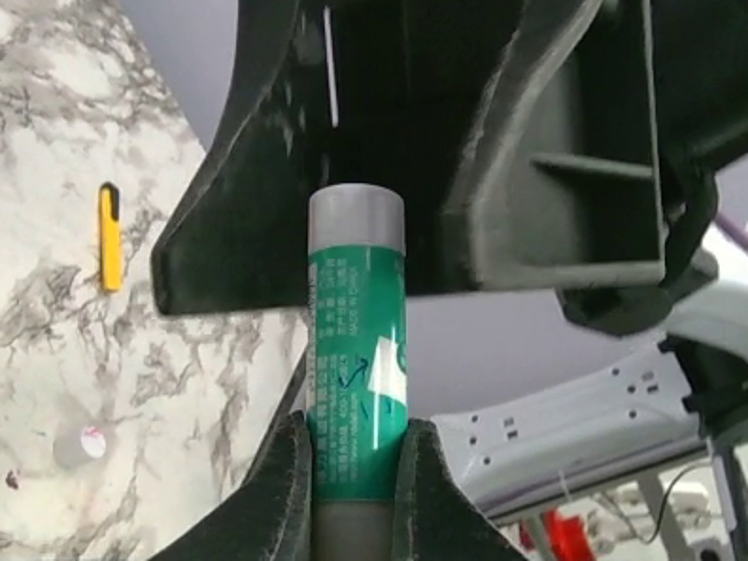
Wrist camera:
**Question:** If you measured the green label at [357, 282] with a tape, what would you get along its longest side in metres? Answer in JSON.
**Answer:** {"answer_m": 0.046}

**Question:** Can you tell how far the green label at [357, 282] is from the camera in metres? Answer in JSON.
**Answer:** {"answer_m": 0.136}

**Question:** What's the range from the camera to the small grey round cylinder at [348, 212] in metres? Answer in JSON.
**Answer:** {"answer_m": 0.139}

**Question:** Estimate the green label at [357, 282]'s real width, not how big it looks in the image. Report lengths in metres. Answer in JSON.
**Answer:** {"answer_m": 0.018}

